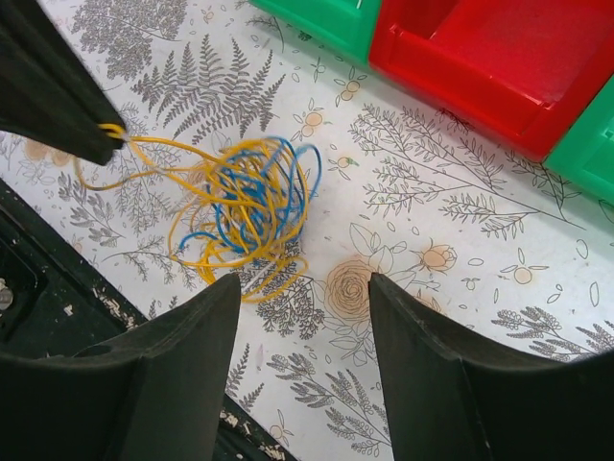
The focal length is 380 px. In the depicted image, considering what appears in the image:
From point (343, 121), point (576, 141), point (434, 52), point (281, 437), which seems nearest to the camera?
point (576, 141)

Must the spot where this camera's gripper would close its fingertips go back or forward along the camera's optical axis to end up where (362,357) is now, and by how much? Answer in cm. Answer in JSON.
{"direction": "forward", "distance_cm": 8.4}

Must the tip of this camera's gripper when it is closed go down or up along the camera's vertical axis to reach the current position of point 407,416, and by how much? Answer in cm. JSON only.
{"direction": "down", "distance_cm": 2.7}

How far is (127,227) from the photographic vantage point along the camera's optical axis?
31.8 cm

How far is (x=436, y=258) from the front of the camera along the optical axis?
0.23m

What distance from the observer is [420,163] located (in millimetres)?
246

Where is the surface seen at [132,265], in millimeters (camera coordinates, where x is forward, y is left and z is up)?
(308, 143, -25)

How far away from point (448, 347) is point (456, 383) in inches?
0.64

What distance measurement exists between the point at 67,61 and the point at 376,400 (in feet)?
0.72

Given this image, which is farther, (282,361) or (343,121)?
(343,121)

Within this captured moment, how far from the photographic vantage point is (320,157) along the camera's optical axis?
0.27m

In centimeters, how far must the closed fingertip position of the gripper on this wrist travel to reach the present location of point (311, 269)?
10.7

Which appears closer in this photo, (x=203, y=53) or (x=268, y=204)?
(x=268, y=204)

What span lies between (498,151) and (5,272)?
0.43 meters

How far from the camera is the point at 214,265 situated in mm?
277

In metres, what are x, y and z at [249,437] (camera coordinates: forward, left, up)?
(0.254, 0.039, -0.137)

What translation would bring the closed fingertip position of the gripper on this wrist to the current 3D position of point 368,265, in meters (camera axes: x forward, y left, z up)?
(0.094, -0.041, -0.001)

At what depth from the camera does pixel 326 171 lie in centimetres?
26.7

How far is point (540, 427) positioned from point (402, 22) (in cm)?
22.8

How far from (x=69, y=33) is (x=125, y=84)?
0.12m

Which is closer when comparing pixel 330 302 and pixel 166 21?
pixel 330 302

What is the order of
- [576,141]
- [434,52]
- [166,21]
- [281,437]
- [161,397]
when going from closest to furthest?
[161,397]
[576,141]
[434,52]
[281,437]
[166,21]

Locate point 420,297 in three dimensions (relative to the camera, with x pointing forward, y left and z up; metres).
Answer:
(0.229, -0.069, -0.038)

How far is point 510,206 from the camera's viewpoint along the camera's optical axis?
0.729ft

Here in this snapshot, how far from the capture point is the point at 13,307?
0.34 metres

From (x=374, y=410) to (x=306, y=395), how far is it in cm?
4.4

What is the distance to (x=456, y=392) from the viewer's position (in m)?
0.06
